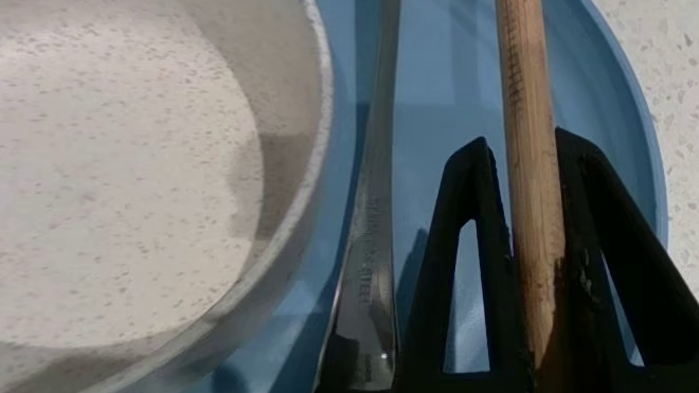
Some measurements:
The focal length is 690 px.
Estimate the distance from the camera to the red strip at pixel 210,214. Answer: This image doesn't seem to have a red strip in it.
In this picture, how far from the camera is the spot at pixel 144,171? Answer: Roughly 188 millimeters from the viewpoint.
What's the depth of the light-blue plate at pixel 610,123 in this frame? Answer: The light-blue plate at pixel 610,123 sits about 182 millimeters away.
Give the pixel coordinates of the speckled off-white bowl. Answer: 30,123
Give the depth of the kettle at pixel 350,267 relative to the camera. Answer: I don't see any kettle in this image.
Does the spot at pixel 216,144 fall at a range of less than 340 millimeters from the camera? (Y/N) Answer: Y
